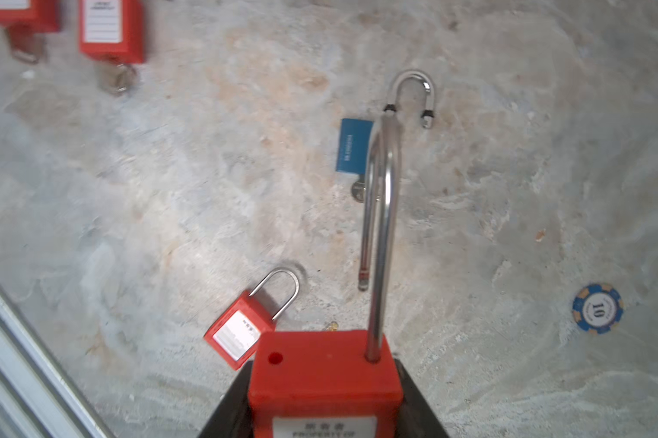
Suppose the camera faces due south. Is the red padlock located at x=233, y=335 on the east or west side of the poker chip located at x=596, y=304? east
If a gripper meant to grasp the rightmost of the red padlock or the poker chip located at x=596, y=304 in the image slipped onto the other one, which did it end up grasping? the red padlock
